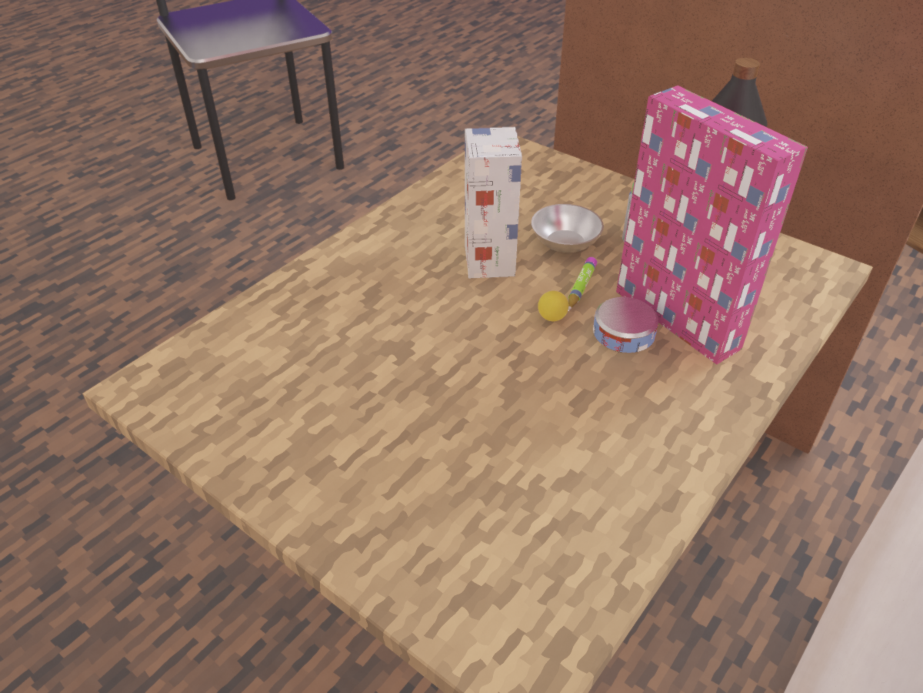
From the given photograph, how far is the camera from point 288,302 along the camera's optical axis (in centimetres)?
115.3

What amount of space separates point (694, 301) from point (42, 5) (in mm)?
3944

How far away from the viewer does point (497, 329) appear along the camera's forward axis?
3.637ft

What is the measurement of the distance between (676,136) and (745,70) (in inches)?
6.05

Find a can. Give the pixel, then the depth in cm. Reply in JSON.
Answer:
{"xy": [625, 325], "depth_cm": 106.1}

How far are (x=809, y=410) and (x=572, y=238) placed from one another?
2.603 feet

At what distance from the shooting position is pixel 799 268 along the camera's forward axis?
120.9 centimetres

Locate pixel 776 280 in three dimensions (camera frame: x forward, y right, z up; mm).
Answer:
(1187, 471, 98)

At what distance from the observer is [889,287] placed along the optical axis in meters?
2.216

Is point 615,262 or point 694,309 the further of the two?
point 615,262

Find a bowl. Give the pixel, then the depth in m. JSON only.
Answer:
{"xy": [567, 227], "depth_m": 1.279}

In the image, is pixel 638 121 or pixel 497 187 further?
pixel 638 121

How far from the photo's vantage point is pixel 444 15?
3.709m

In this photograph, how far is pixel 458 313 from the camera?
1133 millimetres

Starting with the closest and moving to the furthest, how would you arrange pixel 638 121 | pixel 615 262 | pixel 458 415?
pixel 458 415 → pixel 615 262 → pixel 638 121

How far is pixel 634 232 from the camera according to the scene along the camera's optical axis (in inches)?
42.54

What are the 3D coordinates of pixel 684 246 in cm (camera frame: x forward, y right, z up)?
(101.3, 28.5, 12.8)

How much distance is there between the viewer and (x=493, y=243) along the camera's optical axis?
1152 mm

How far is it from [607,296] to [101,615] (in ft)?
3.656
